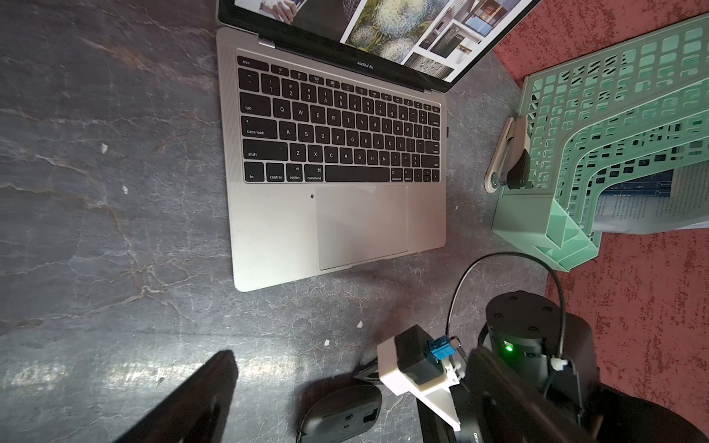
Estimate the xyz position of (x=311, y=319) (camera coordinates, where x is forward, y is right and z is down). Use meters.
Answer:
(0.278, -0.045, 0.104)

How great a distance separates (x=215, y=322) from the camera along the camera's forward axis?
0.224 metres

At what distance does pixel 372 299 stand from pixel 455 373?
0.436 feet

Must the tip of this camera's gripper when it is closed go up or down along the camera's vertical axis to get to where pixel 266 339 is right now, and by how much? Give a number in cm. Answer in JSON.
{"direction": "down", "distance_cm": 6.3}

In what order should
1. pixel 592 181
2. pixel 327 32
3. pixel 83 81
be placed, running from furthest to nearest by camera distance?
pixel 592 181 > pixel 327 32 > pixel 83 81

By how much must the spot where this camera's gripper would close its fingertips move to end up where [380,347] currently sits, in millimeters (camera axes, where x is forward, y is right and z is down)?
(127, 25, 57)

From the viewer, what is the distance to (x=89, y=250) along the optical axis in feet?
0.577

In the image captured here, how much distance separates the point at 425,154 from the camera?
1.166 feet

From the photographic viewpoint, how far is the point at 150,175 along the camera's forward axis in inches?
7.57

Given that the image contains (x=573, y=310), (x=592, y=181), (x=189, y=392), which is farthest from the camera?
(x=573, y=310)

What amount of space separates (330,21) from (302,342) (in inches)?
11.90

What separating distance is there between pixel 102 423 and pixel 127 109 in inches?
8.62

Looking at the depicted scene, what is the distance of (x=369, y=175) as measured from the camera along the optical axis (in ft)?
0.990

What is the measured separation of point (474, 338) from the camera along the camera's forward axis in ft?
1.560

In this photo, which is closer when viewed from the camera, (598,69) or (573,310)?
(598,69)

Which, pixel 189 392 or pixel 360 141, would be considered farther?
pixel 360 141

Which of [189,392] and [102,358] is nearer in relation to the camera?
[189,392]

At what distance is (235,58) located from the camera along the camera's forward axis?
0.215m

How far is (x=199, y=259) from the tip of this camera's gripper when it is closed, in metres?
0.179

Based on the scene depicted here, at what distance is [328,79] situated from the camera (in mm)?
264

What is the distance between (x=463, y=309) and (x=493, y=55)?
1.426 feet

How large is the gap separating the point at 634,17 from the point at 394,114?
41.2cm

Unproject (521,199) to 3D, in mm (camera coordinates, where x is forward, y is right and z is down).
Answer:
(460, 313, -35)

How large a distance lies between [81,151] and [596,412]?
44.0 centimetres

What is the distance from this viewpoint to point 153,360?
0.655 ft

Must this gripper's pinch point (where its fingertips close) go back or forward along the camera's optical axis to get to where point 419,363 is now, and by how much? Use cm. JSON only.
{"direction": "forward", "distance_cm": 9.8}

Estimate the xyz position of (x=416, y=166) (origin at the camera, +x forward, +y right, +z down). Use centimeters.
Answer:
(34.6, 8.9, -6.9)
